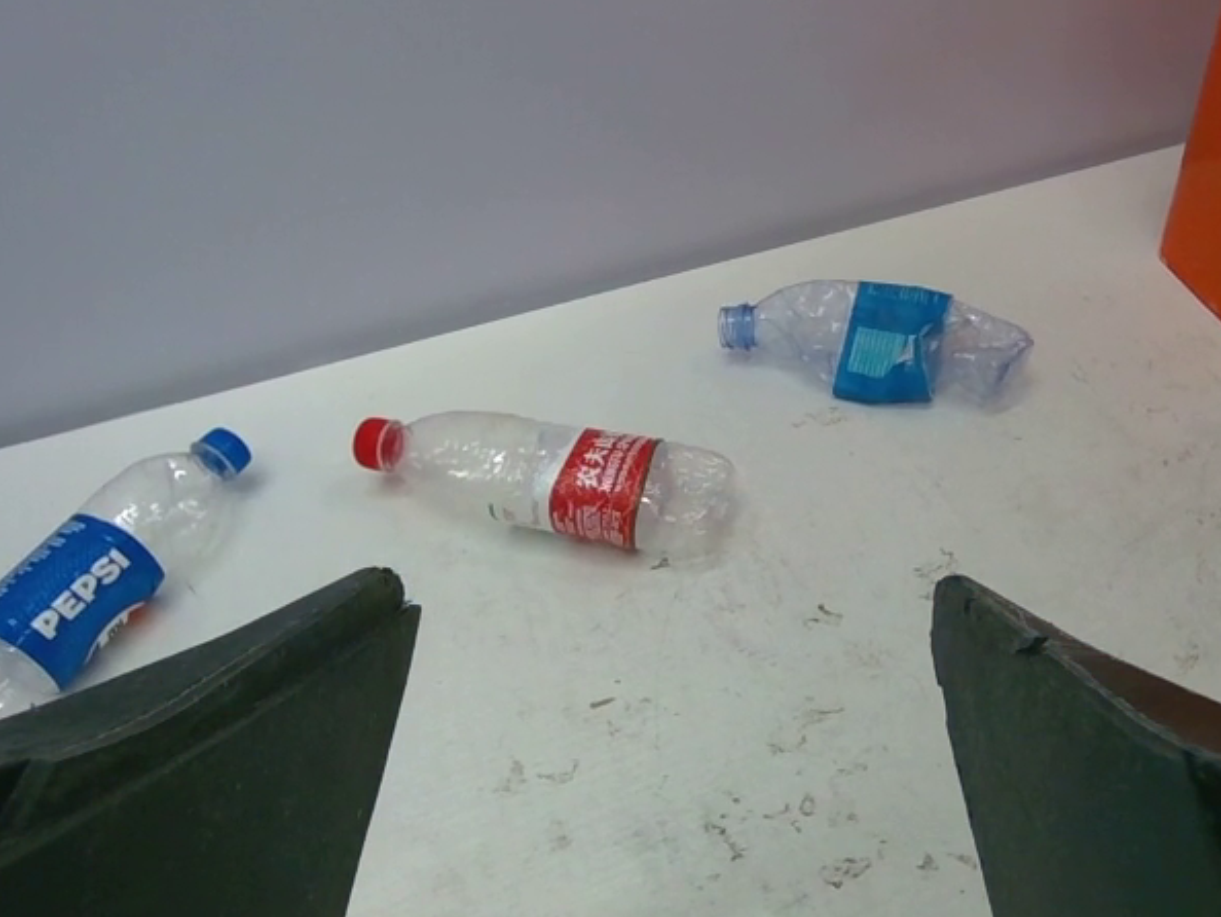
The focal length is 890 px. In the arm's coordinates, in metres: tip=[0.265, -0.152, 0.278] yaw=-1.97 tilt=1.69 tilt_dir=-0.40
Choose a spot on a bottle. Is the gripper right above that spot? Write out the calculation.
Bottle: at (7, 656)
Spot straight below the gripper: below the picture
Error right in the picture ≈ -0.343 m
Error up in the picture ≈ 0.152 m
Picture right, in the arm's axes = (cos(yaw), sin(yaw)) = (cos(-1.97), sin(-1.97)) = (-0.389, -0.921)
Picture up, in the arm's axes = (-sin(yaw), cos(yaw)) = (0.921, -0.389)
Move = error right * picture right + error up * picture up = -0.343 * (-0.389, -0.921) + 0.152 * (0.921, -0.389) = (0.273, 0.257) m
Target = tip + move = (0.265, -0.152) + (0.273, 0.257) = (0.538, 0.105) m
Distance to move = sqrt(0.273^2 + 0.257^2) = 0.375 m
Lined up (within 0.02 m)? 0.375 >= 0.02, so no
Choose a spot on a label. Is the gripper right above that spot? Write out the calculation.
Label: at (87, 578)
Spot straight below the gripper: below the picture
Error right in the picture ≈ -0.322 m
Error up in the picture ≈ 0.196 m
Picture right, in the arm's axes = (cos(yaw), sin(yaw)) = (cos(-1.97), sin(-1.97)) = (-0.389, -0.921)
Picture up, in the arm's axes = (-sin(yaw), cos(yaw)) = (0.921, -0.389)
Move = error right * picture right + error up * picture up = -0.322 * (-0.389, -0.921) + 0.196 * (0.921, -0.389) = (0.306, 0.220) m
Target = tip + move = (0.265, -0.152) + (0.306, 0.220) = (0.571, 0.068) m
Distance to move = sqrt(0.306^2 + 0.220^2) = 0.377 m
Lined up (within 0.02 m)? 0.377 >= 0.02, so no
